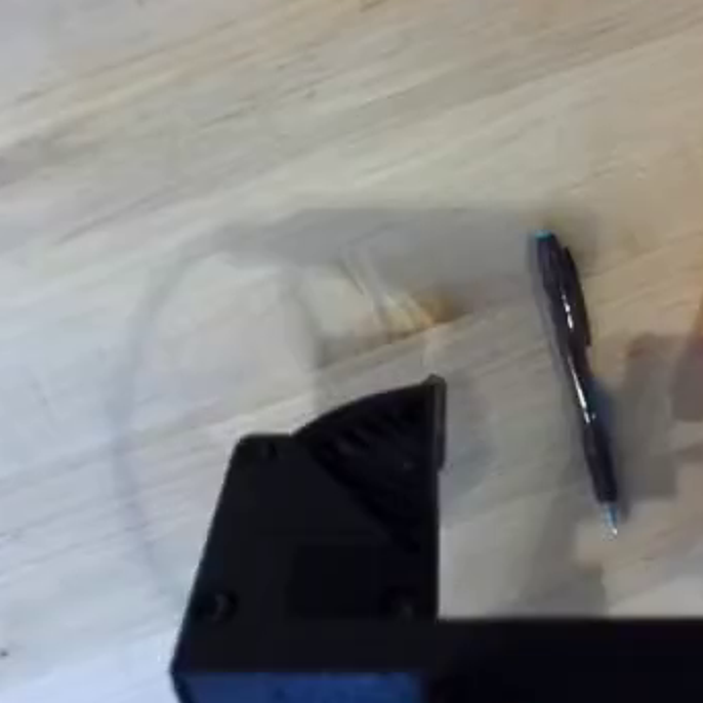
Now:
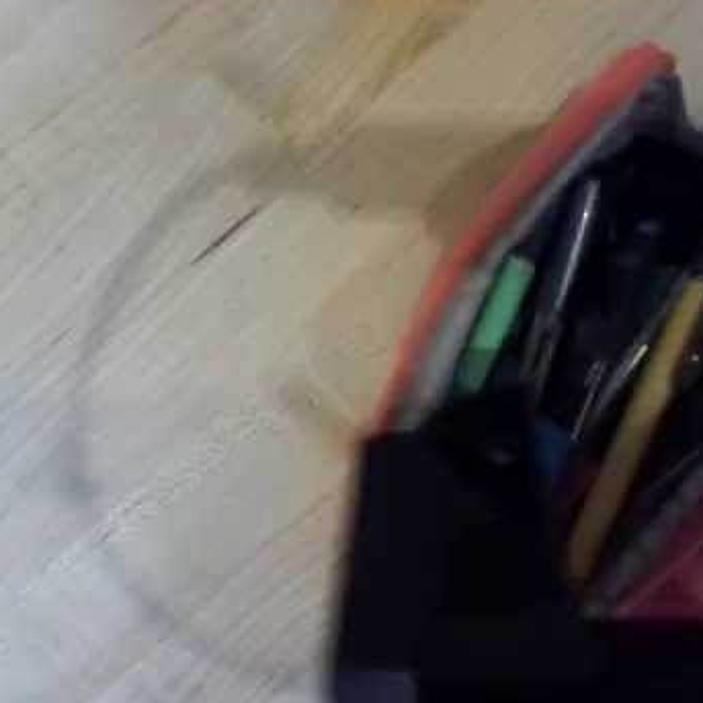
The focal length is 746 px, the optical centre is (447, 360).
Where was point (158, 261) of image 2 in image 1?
[702, 36]
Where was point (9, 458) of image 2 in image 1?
[545, 126]
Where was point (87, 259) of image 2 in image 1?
[655, 13]
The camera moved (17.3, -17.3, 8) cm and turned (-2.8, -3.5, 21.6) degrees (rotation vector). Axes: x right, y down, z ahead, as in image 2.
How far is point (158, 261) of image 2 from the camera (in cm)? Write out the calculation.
In image 1: (702, 36)
Lens distortion: small
Corrected for the turn = (702, 36) rotated by (2.8, 3.5, -21.6) degrees = (608, -98)
Disparity in x = 608 - 158 = 450 px
Pixels from centre = 608 - 447 = 161 px
Depth = (focal length * move right - pixels from centre * move ahead) / disparity = (746 * 17.3 - 161 * 8) / 450 = (12905.8 - 1288) / 450 = 11617.8 / 450 = 25.8 cm
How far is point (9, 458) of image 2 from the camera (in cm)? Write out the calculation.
In image 1: (545, 126)
Lens distortion: small
Corrected for the turn = (545, 126) rotated by (2.8, 3.5, -21.6) degrees = (490, 56)
Disparity in x = 490 - 9 = 481 px
Pixels from centre = 490 - 447 = 43 px
Depth = (focal length * move right - pixels from centre * move ahead) / disparity = (746 * 17.3 - 43 * 8) / 481 = (12905.8 - 344) / 481 = 12561.8 / 481 = 26.1 cm
